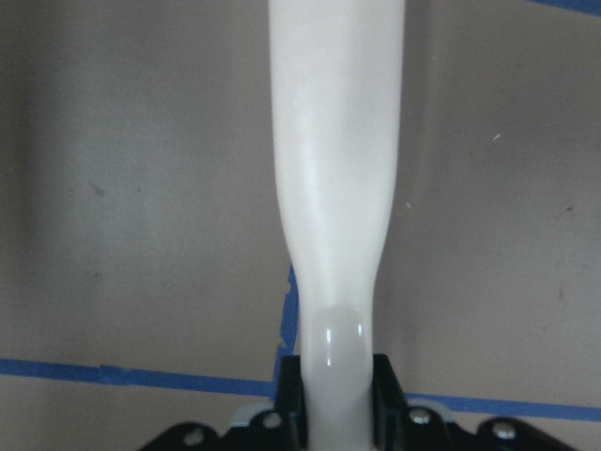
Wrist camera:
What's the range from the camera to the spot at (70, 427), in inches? Estimated at 9.8 in.
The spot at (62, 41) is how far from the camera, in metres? Maybe 0.209 m.
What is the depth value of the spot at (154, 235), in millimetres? The spot at (154, 235) sits about 232 mm away.
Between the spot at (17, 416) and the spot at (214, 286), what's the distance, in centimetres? That's roughly 13.6 cm.
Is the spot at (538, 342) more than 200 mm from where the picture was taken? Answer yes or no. yes
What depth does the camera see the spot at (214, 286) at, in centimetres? Depth: 24.0 cm.
